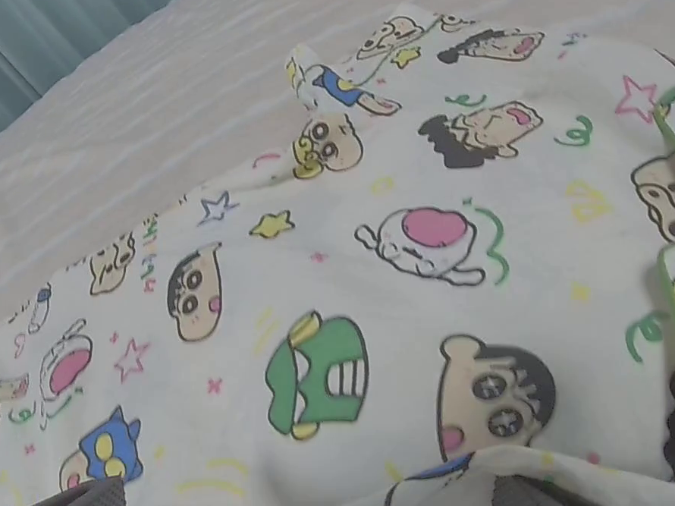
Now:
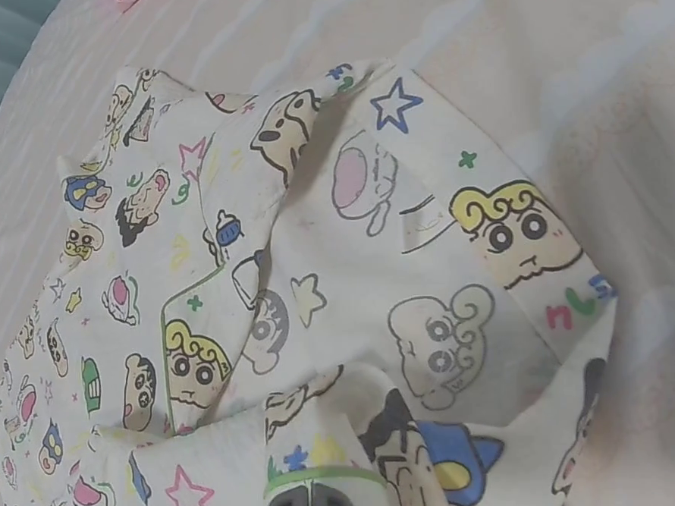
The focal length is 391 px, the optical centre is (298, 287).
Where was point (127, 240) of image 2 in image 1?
[459, 162]
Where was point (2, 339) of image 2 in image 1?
[34, 263]
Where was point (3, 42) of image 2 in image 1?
out of view
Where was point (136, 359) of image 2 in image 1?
[473, 345]
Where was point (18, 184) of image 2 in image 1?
[128, 104]
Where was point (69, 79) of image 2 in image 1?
[250, 20]
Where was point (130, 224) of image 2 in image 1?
[464, 144]
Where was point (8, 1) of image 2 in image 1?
out of view
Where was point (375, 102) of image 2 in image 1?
out of view
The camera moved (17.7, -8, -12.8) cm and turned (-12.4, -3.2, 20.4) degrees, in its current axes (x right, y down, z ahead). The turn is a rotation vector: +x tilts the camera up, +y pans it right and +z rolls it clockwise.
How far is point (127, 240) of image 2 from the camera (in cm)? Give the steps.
Same point in image 1: (459, 162)
Lens distortion: too large to triangulate
Depth ≈ 27.0 cm
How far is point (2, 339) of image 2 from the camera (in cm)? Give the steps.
Same point in image 1: (34, 263)
Lens distortion: too large to triangulate
Depth ≈ 47.0 cm
